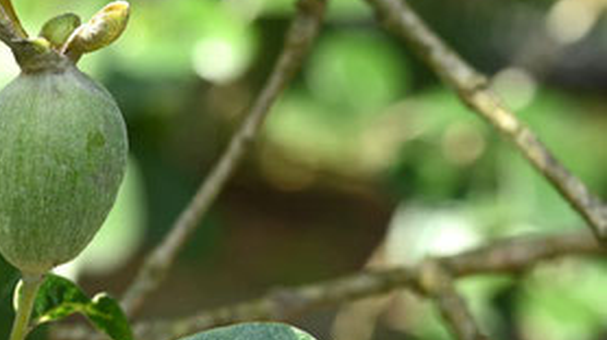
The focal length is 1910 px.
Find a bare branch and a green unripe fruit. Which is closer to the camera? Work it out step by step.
Bare branch: pixel (302, 301), depth ≈ 34.7 cm
Green unripe fruit: pixel (49, 136), depth ≈ 24.4 cm
Compare the depths: 24.4 < 34.7
Closer to the camera: green unripe fruit
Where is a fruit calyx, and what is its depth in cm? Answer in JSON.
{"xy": [51, 33], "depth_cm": 25.6}
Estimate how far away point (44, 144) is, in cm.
24.4
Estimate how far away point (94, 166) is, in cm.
24.6
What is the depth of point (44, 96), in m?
0.245
